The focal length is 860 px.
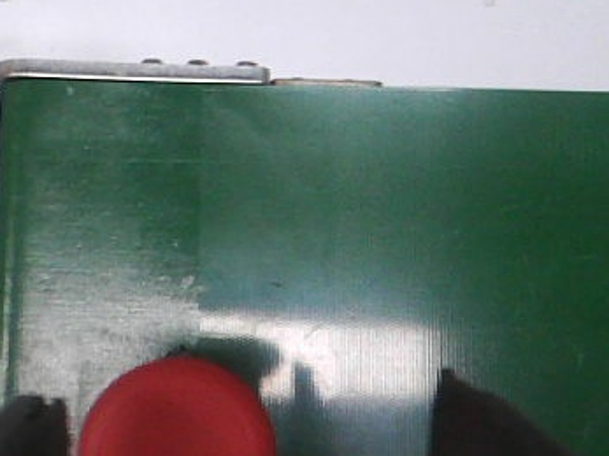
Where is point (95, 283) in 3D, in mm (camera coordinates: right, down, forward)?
(-59, 16, 239)

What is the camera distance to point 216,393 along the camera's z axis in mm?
178

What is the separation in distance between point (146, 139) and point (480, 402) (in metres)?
0.156

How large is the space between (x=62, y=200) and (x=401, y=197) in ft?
0.317

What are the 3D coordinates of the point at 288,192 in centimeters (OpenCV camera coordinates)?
(-0.5, -1.0, 24.7)

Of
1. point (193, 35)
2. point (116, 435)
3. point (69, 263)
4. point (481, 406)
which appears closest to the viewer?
point (481, 406)

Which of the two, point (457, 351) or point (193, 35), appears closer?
point (457, 351)

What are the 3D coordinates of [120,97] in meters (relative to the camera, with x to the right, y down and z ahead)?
(-0.053, -0.038, 0.246)

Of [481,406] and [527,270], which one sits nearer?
[481,406]

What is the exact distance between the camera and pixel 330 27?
1.079 ft

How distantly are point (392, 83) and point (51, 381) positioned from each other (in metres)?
0.169

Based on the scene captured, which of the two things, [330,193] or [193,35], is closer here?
[330,193]

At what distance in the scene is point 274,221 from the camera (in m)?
0.246

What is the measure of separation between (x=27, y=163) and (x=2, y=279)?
0.110 ft

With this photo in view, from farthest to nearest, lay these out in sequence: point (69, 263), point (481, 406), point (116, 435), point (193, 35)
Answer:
point (193, 35)
point (69, 263)
point (116, 435)
point (481, 406)

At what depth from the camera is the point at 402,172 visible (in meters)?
0.250

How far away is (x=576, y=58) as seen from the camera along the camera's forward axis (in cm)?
33.5

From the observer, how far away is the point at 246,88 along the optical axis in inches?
9.82

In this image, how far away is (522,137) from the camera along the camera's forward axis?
0.254 m

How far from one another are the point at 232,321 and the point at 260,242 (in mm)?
24

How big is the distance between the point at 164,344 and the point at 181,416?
0.210 ft

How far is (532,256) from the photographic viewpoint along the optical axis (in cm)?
25.0

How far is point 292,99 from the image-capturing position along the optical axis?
25.0 centimetres
